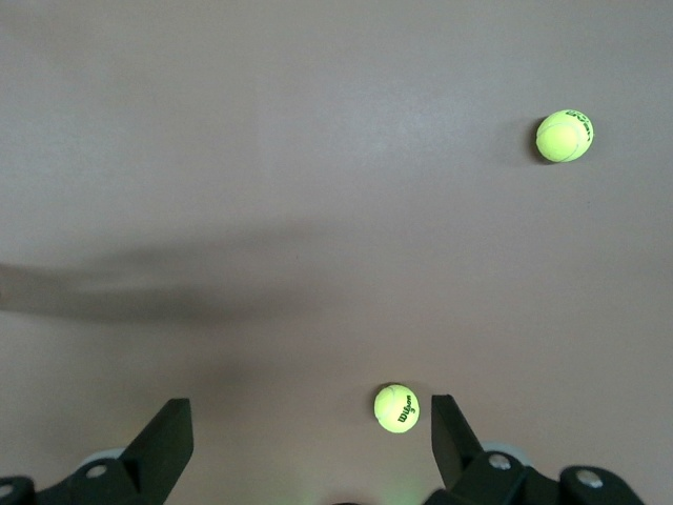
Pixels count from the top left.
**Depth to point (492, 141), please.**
roughly 56.7 centimeters

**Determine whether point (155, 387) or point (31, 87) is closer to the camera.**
point (31, 87)

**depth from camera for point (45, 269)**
roughly 60.2 centimeters

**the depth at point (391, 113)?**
roughly 55.8 centimeters

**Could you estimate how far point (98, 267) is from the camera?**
roughly 60.3 centimeters

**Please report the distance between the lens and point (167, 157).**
roughly 56.9 centimeters

